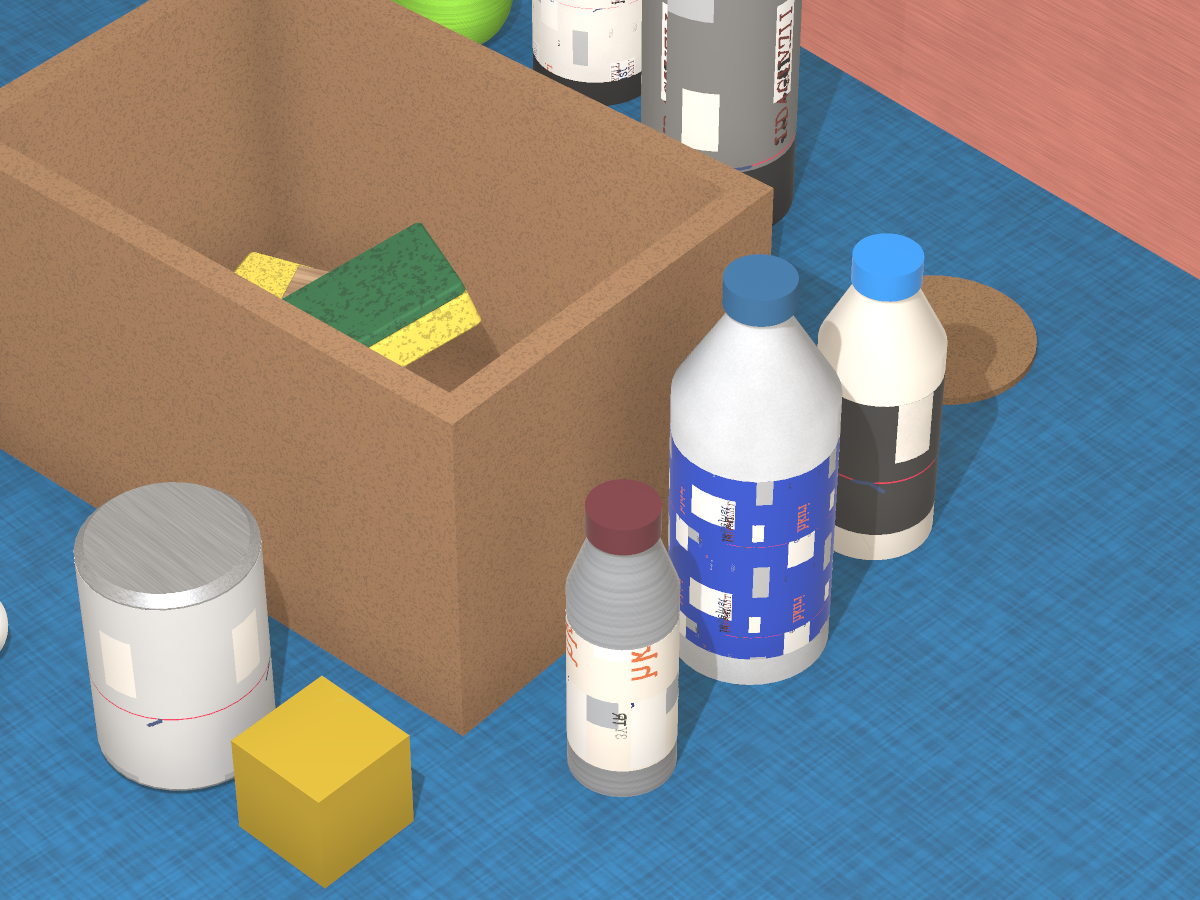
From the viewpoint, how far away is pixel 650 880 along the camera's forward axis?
4.609 ft

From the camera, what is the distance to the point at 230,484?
58.52 inches

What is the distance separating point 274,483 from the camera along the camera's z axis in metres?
1.463

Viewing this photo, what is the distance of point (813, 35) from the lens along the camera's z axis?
2092 mm

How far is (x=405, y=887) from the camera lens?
140.2 cm

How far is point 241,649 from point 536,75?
0.298 metres

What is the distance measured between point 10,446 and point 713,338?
0.368 metres

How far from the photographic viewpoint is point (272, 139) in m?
1.668

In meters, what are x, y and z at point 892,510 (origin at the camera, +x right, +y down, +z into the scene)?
(0.127, 0.026, 1.529)

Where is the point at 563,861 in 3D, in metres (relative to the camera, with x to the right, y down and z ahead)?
(-0.015, 0.165, 1.413)

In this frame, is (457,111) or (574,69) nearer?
(457,111)

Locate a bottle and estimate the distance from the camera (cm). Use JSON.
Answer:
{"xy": [886, 400], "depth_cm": 148.8}

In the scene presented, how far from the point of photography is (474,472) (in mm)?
1382

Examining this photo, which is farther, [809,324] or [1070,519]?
[809,324]

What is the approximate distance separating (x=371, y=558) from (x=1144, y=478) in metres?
0.371

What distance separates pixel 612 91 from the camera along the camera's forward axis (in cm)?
180.3

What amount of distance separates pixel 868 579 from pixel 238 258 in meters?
0.359
